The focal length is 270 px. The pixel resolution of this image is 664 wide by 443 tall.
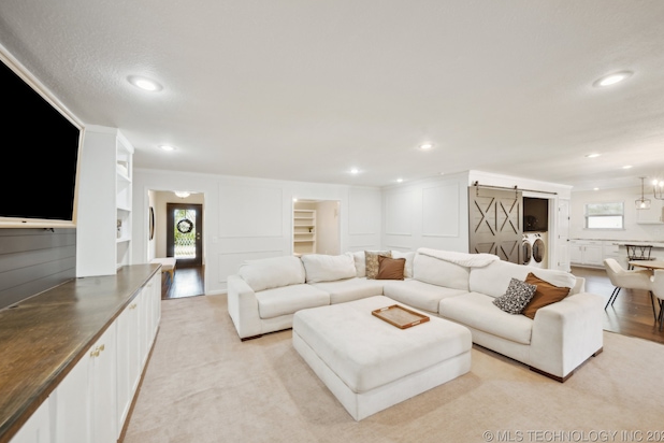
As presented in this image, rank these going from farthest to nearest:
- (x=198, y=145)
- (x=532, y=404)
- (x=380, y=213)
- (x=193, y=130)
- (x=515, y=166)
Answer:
(x=380, y=213) > (x=515, y=166) > (x=198, y=145) > (x=193, y=130) > (x=532, y=404)

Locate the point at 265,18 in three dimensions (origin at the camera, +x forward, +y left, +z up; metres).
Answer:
(1.29, 0.32, 0.98)

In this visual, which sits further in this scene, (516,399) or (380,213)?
(380,213)

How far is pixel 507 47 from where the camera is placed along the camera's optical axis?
1488mm

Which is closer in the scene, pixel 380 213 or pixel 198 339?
pixel 198 339

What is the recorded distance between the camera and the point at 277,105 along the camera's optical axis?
2.26 meters

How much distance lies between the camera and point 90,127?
2713 mm

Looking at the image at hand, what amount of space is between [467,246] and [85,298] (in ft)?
18.4

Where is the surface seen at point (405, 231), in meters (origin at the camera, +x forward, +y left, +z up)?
(6.71, -1.86, -0.25)

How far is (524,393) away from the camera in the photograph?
2210mm

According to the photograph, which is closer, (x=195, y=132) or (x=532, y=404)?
(x=532, y=404)

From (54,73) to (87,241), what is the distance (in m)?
1.62

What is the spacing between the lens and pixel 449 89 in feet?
6.46

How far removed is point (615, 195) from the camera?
7.70m

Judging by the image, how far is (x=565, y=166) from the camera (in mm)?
4668

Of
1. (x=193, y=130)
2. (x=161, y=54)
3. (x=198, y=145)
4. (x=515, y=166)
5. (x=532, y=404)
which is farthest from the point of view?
(x=515, y=166)

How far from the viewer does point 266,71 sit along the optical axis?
174 centimetres

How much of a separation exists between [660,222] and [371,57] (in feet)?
33.1

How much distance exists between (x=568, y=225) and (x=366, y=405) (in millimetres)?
8366

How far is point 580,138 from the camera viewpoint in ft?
10.2

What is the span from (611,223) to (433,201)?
6.34m

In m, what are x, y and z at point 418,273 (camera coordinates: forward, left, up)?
(4.43, -1.44, -0.87)

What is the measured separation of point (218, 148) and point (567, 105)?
12.4 feet
